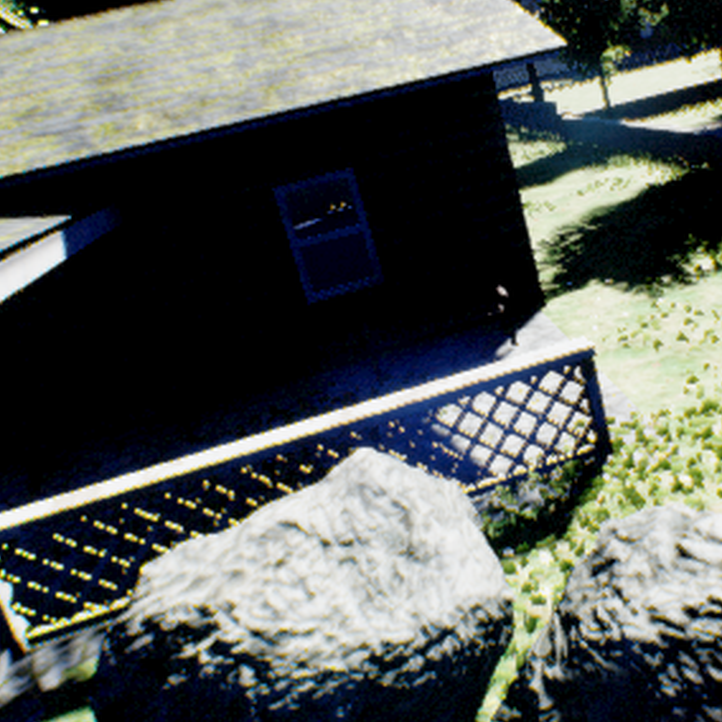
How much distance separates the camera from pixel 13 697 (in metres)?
6.78

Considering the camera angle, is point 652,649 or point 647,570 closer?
point 652,649

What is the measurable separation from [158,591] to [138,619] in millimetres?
156

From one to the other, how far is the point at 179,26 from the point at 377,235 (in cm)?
523

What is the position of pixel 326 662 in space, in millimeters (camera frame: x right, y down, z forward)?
(-103, 1336, 4030)

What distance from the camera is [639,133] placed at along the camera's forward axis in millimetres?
20690

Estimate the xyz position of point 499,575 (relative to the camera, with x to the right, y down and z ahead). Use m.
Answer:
(0.82, 1.19, 4.72)

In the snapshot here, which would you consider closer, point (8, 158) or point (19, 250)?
point (19, 250)

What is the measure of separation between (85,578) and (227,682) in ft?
11.1

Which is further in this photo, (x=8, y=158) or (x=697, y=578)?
(x=8, y=158)

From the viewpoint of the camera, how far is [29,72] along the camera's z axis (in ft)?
40.7

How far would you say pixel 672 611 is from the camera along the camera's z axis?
4177 millimetres

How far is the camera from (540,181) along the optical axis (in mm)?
20988

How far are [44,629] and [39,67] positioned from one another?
853 cm

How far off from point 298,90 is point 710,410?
5.67 meters

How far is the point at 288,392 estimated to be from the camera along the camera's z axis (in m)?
11.1

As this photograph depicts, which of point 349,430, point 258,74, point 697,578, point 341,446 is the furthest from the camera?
point 258,74

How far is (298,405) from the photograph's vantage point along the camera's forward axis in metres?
10.5

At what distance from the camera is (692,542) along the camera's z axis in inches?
186

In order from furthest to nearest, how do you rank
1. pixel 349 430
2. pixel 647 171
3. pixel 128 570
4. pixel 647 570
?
pixel 647 171, pixel 128 570, pixel 349 430, pixel 647 570

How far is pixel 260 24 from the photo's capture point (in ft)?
40.0

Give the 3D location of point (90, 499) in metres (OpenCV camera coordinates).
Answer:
(-1.91, 0.97, 6.81)

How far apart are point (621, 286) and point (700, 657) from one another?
7829mm
